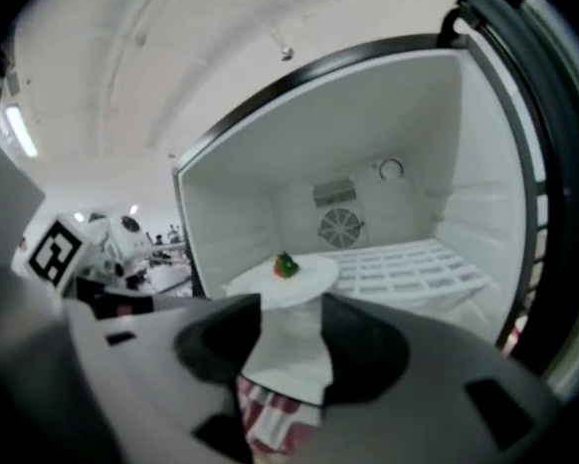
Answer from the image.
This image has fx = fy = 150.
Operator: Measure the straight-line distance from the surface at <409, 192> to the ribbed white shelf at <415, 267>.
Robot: around 156mm
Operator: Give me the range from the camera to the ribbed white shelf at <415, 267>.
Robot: around 154mm
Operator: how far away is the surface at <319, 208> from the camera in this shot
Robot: around 318mm
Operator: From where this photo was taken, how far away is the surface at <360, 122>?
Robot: around 142mm
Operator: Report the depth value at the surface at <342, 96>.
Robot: around 99mm
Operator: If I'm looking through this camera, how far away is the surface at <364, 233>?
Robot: around 284mm
